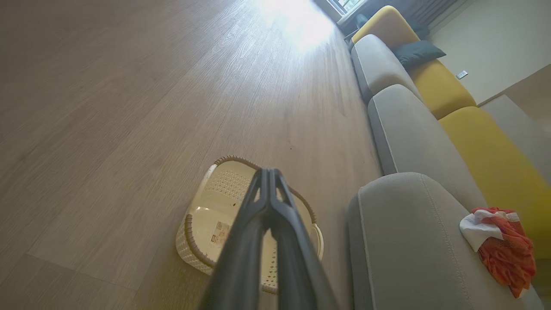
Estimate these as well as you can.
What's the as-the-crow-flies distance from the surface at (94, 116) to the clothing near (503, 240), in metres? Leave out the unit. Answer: 1.028
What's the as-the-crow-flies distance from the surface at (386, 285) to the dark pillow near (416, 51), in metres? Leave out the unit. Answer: 2.632
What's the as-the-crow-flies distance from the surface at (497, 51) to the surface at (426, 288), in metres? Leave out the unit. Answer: 2.815
